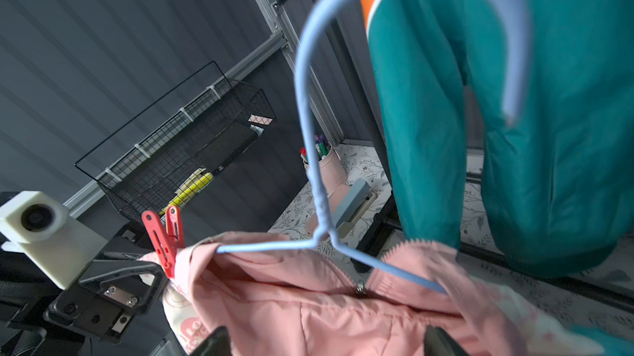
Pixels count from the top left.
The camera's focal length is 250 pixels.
In a 180-degree rotated copy of this photo, is the gripper to the right of the red clothespin @ (x=167, y=241)?
No.

Which direction, right or left in the image, do you nudge the red clothespin @ (x=167, y=241) to move it farther from the teal fabric jacket @ (x=597, y=145)?
Left.

